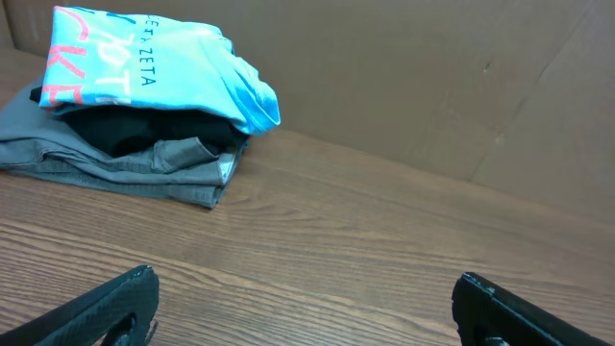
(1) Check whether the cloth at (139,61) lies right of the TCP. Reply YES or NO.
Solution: NO
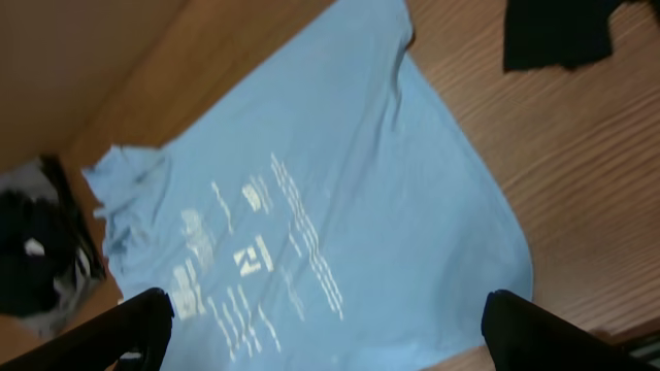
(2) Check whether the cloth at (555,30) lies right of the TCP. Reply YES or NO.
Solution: YES
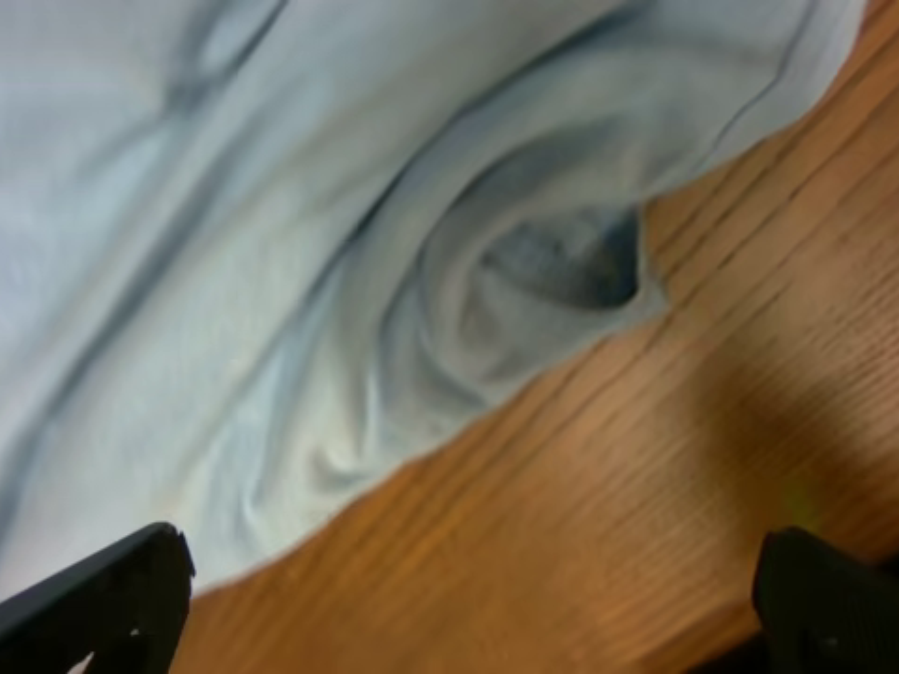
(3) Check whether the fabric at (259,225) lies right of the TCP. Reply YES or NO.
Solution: NO
